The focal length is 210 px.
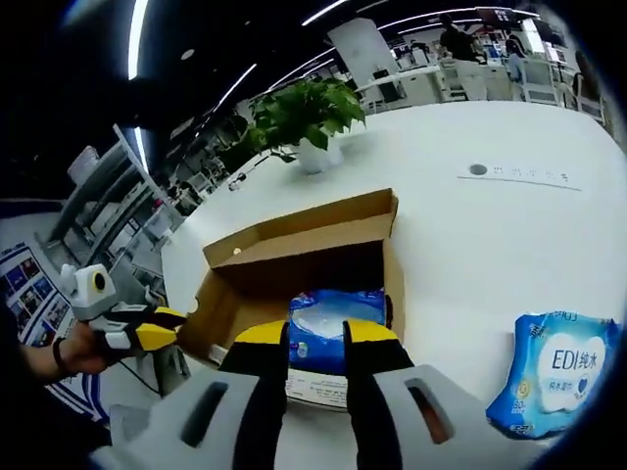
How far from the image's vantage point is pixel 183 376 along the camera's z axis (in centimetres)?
116.5

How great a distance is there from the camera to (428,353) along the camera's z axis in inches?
6.28

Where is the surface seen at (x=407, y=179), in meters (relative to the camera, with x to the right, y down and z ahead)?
(0.191, -0.107, 0.386)

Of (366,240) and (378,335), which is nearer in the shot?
(378,335)

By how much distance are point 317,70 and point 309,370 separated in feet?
20.870

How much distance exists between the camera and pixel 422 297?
210 mm

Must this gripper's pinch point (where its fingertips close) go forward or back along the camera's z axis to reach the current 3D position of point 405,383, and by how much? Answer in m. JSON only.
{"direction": "back", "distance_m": 0.076}

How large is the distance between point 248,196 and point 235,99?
547.9 centimetres

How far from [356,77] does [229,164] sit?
4115mm

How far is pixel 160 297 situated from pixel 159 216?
860 mm

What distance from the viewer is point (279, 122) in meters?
0.465

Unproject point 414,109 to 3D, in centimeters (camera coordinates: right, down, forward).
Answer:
(43.1, -52.6, 69.8)

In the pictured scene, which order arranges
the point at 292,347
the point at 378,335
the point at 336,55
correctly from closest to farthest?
the point at 378,335 → the point at 292,347 → the point at 336,55

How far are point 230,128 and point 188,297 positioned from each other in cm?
593.2

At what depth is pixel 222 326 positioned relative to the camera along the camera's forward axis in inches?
12.04

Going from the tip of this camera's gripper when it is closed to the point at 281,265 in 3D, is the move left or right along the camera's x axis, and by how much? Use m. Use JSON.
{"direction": "left", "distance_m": 0.053}

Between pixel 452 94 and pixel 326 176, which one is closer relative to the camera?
pixel 326 176

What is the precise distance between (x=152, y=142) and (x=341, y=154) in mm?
6048

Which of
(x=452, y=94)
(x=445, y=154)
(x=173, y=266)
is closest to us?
(x=445, y=154)

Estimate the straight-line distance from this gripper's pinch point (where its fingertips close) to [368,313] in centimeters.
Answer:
6.6

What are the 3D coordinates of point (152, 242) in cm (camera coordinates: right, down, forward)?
(-167.8, 11.2, 165.7)

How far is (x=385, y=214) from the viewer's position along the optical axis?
0.306 metres

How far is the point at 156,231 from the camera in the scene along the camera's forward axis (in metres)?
1.689

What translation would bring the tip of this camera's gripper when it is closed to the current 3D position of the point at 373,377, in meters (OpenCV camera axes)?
(0.010, -0.003, -0.069)

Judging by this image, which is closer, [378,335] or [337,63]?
[378,335]

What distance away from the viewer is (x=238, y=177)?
1.145 meters

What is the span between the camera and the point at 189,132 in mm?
4525
